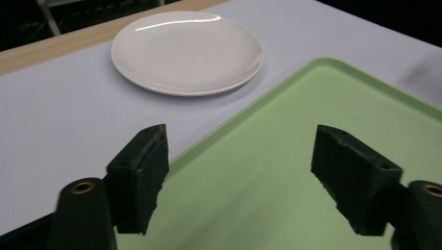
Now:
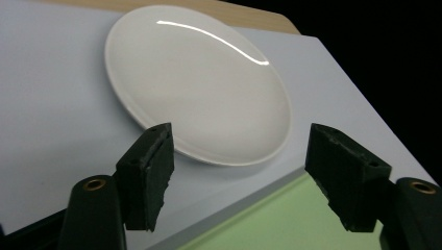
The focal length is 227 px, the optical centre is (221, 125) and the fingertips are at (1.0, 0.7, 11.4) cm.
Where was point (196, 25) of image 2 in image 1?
[166, 21]
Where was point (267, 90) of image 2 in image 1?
[238, 39]
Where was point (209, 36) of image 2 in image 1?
[177, 23]
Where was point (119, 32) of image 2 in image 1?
[117, 49]
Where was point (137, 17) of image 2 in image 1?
[123, 34]
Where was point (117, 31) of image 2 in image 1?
[115, 48]
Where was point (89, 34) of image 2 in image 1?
[99, 59]
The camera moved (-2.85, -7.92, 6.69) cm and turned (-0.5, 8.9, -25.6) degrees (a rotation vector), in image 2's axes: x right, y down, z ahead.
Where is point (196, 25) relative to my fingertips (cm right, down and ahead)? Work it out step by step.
In image 1: (166, 21)
Lens distortion: small
Without the rotation = (166, 21) rotated by (0.5, -8.9, 25.6) degrees = (182, -7)
Shift in y = -7 − 25 = -32 px
Pixels from centre = -7 − 125 = -132 px
Depth = (focal length × move down − pixels from centre × move ahead) ÷ shift = (227 × (-7.92) − (-132) × 6.69) ÷ (-32) = (-1797.84 − (-883.08)) ÷ (-32) = -914.76 ÷ (-32) = 28.6 cm
Right of the camera = (x − centre x) × depth ÷ focal length = (196 − 221) × 28.6 ÷ 227 = -3.1 cm
Down from the camera = (y − centre y) × depth ÷ focal length = (25 − 125) × 28.6 ÷ 227 = -12.6 cm
Offset = (right, down, depth) − fingertips = (-3.1, -12.6, 28.6) − (1.0, 0.7, 11.4) = (-4.1, -13.3, 17.2) cm
Between the fingers? no
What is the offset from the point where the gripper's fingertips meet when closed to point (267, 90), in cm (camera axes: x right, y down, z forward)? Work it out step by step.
In image 1: (238, 39)
Lens distortion: small
Without the rotation = (238, 39) rotated by (0.5, -8.9, 25.6) degrees = (240, 46)
Shift in y = 46 − 90 = -44 px
Pixels from centre = 46 − 125 = -79 px
Depth = (focal length × move down − pixels from centre × move ahead) ÷ shift = (227 × (-7.92) − (-79) × 6.69) ÷ (-44) = (-1797.84 − (-528.51)) ÷ (-44) = -1269.33 ÷ (-44) = 28.8 cm
Right of the camera = (x − centre x) × depth ÷ focal length = (267 − 221) × 28.8 ÷ 227 = 5.8 cm
Down from the camera = (y − centre y) × depth ÷ focal length = (90 − 125) × 28.8 ÷ 227 = -4.4 cm
Offset = (right, down, depth) − fingertips = (5.8, -4.4, 28.8) − (1.0, 0.7, 11.4) = (4.8, -5.1, 17.4) cm
Between the fingers? no
